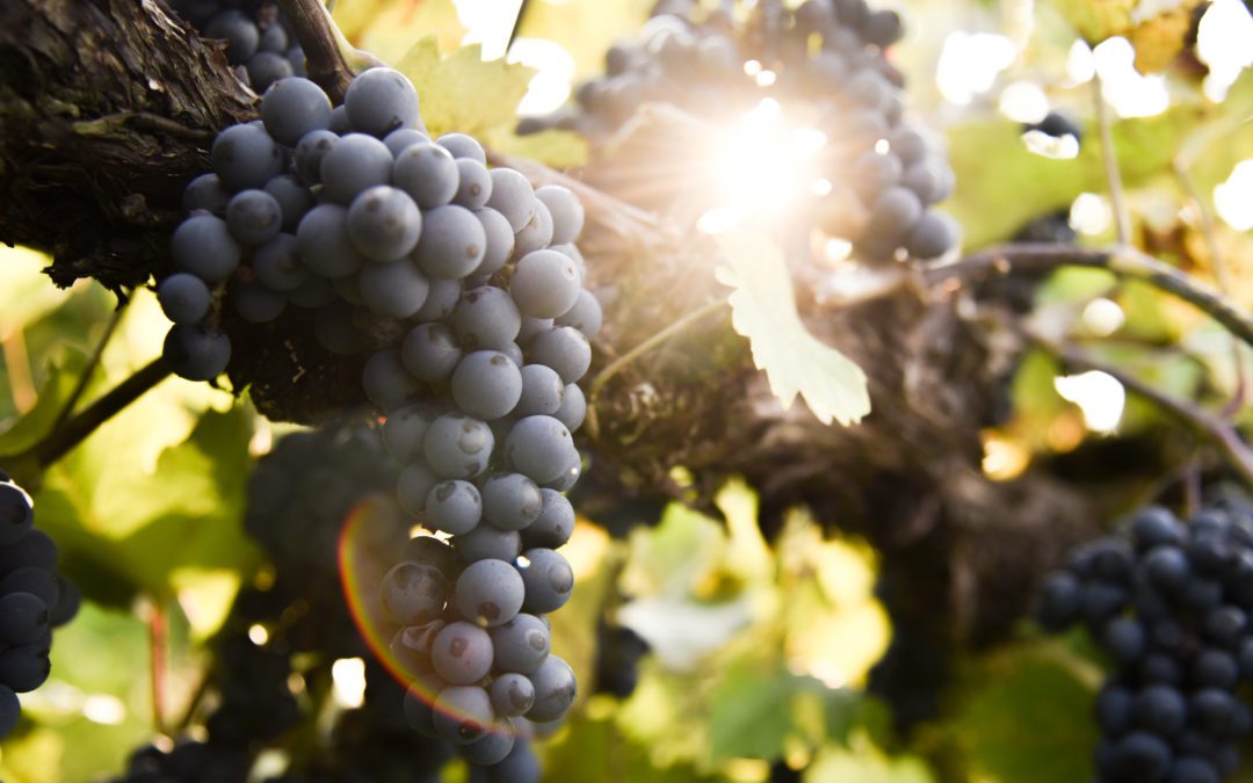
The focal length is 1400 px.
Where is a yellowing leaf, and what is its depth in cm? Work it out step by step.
Position in the image: (787, 333)
Edge pixels: (722, 236), (847, 423)
Size in the image = √((847 - 722)² + (423 - 236)²) = 225 px
Actual size ≈ 5.1 cm
Distance from the camera = focal length · actual size / size in the image = 1400 · 5.1 / 225 = 31.7 cm
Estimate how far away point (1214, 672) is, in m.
0.41
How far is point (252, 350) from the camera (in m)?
0.28
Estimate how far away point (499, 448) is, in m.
0.26
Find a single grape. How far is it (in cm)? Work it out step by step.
Position in the image: (381, 102)
Edge pixels: (343, 95), (418, 108)
Size in the image = √((418 - 343)² + (108 - 95)²) = 76 px
Actual size ≈ 1.4 cm
Distance from the camera = focal length · actual size / size in the image = 1400 · 1.4 / 76 = 25.8 cm
